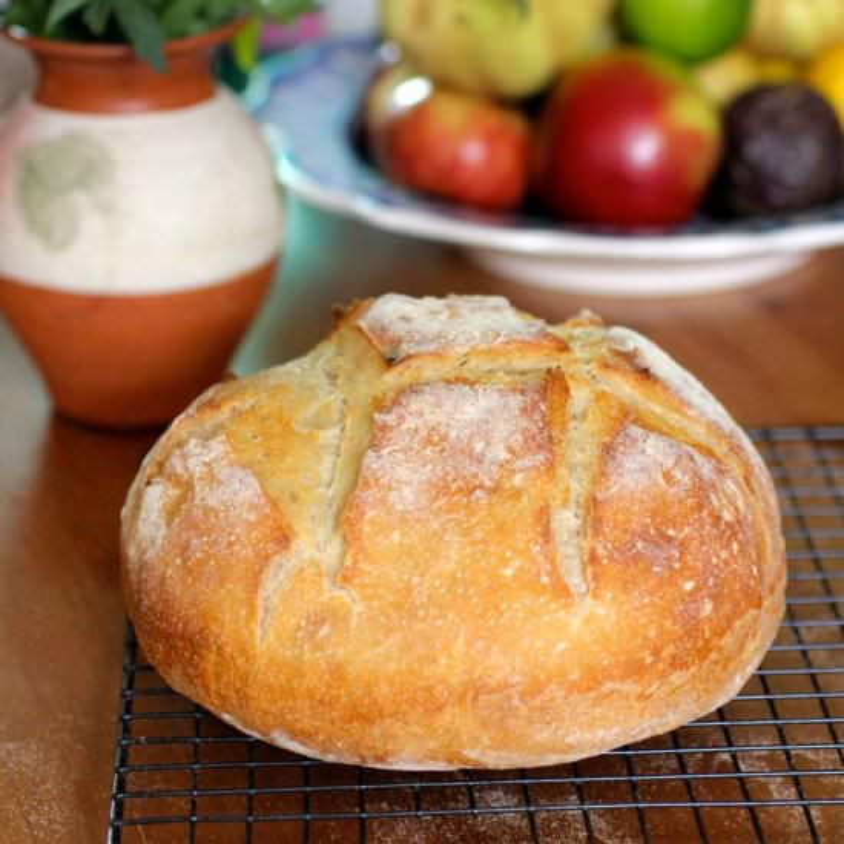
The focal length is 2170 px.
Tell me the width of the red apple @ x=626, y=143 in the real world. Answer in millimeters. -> Roughly 82 millimeters.
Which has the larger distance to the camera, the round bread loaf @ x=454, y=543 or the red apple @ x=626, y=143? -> The red apple.
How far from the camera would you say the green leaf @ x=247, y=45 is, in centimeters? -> Roughly 88.8 centimeters.
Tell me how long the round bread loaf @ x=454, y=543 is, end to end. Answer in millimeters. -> Roughly 210 millimeters.
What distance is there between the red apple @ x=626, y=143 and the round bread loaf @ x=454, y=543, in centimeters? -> Roughly 36.1 centimeters.
